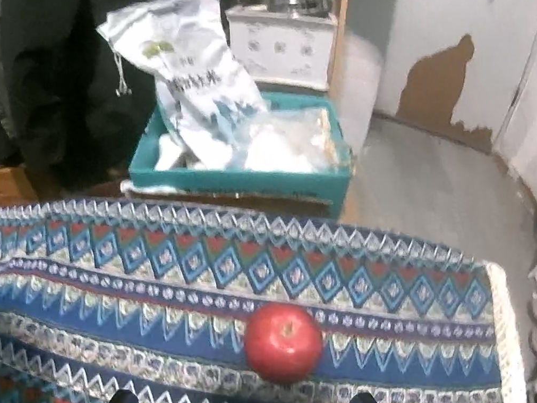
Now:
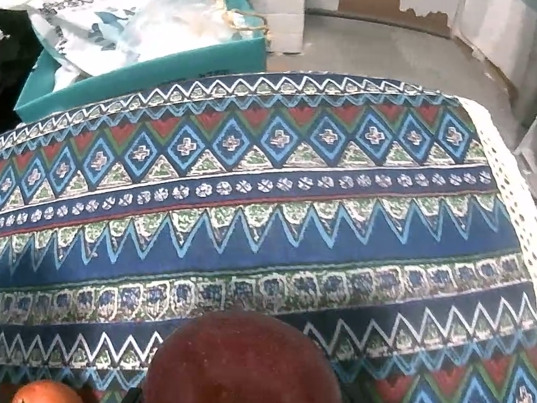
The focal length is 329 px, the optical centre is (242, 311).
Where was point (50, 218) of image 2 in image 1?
[182, 301]
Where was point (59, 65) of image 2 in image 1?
[165, 133]
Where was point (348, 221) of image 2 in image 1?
[395, 355]
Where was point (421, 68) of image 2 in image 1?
[459, 183]
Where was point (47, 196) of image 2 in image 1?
[178, 280]
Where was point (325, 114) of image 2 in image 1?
[394, 271]
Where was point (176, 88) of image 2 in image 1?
[294, 224]
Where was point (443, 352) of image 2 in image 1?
out of view
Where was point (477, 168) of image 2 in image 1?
[485, 325]
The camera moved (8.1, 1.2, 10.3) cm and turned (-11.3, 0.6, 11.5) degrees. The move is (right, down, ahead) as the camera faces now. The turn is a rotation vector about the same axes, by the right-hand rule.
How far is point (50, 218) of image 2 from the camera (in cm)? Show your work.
Same point in image 1: (182, 301)
Lens distortion: too large to triangulate
Estimated depth ≈ 22.2 cm
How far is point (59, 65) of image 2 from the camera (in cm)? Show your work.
Same point in image 1: (165, 133)
Lens distortion: too large to triangulate
Estimated depth ≈ 38.7 cm
